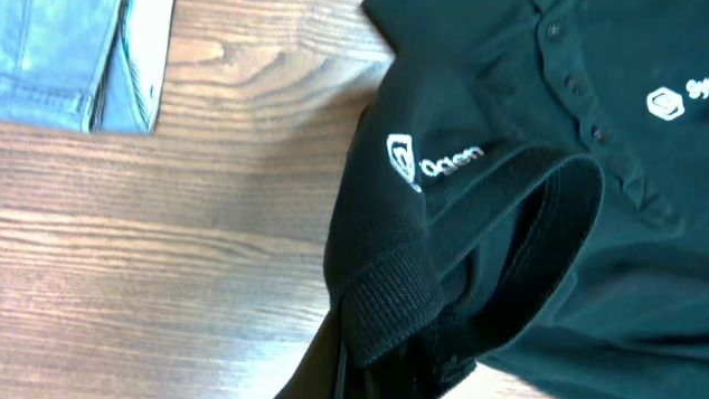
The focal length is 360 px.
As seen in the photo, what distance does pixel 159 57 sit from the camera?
0.740 ft

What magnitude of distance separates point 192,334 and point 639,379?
1.052 feet

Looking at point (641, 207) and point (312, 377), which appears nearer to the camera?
point (312, 377)

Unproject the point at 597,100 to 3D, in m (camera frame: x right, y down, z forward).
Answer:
(0.164, -0.067, 0.242)

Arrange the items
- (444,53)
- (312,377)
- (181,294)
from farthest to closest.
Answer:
(181,294) → (444,53) → (312,377)

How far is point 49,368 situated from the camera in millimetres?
259

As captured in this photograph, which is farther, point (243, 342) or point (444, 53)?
point (243, 342)

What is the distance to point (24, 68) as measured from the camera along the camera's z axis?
0.18 meters

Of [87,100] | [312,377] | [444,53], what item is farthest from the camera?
[444,53]

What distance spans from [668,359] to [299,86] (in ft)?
1.07

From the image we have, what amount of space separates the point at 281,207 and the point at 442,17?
0.16m

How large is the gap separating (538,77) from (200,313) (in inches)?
11.15

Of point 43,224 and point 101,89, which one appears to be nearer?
point 101,89

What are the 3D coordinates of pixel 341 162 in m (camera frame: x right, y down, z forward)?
(-0.009, -0.025, 0.246)

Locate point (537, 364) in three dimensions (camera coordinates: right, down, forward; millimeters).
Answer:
(128, 116, 252)

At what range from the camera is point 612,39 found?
0.24m

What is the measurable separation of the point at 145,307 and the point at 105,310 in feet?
0.09

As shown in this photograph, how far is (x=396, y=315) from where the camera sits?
79 millimetres

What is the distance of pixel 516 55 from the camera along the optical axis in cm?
23.7

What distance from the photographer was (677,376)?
0.851ft

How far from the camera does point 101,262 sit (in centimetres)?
24.8

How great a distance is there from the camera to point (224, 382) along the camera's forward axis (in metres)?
0.27

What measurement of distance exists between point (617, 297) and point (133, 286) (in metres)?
0.34
